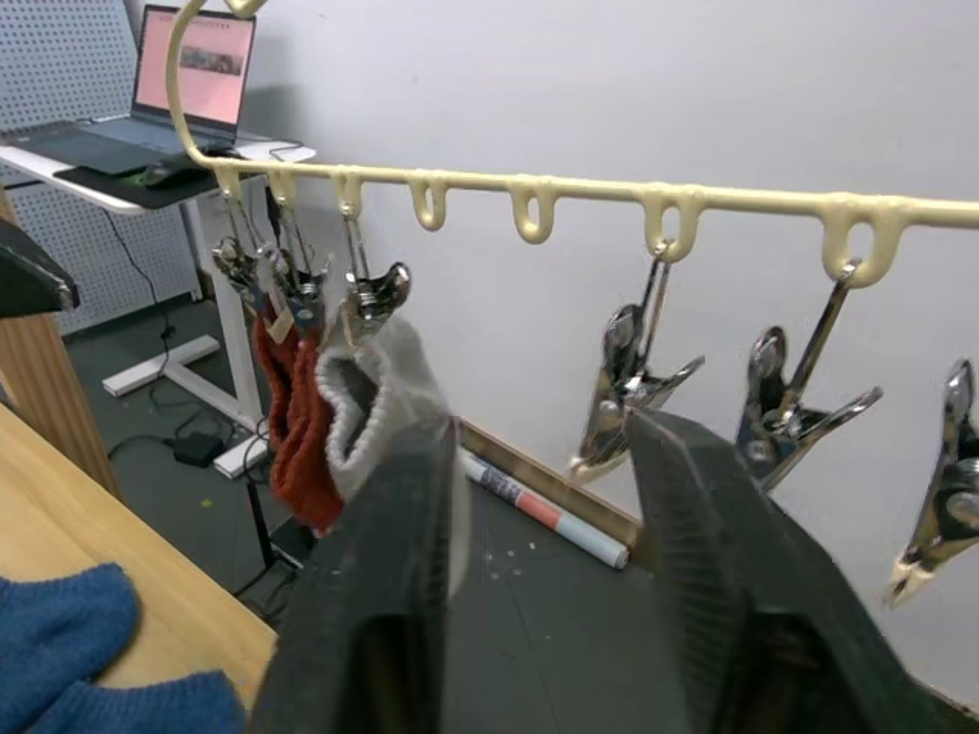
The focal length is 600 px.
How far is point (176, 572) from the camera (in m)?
0.358
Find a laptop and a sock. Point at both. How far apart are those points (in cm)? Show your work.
Laptop: at (211, 60), depth: about 119.2 cm
Sock: at (199, 704), depth: about 28.8 cm
Offset in the image plane: about 89.4 cm
Depth offset = 119.2 - 28.8 = 90.4 cm
Straight-line distance = sqrt(offset in the image plane^2 + depth offset^2) = sqrt(89.4^2 + 90.4^2) = 127.1 cm
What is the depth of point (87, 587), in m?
0.334
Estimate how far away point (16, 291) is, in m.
0.136
